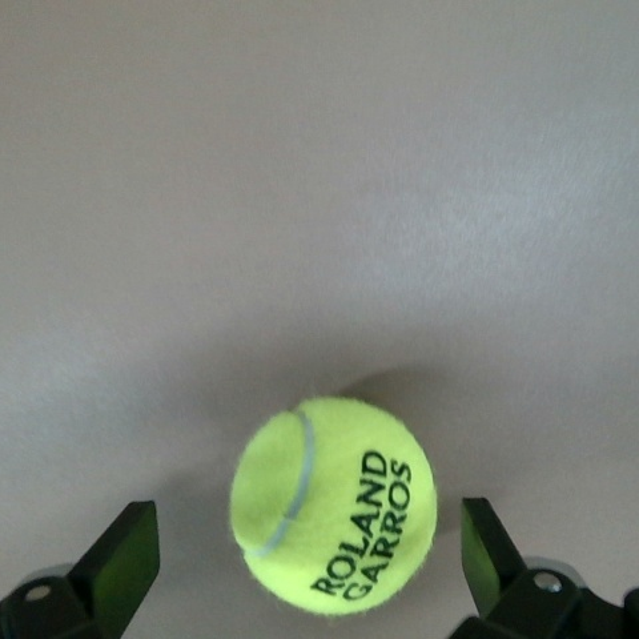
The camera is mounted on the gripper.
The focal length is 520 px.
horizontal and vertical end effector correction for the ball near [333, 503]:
Right: 0.8 centimetres and up: 0.8 centimetres.
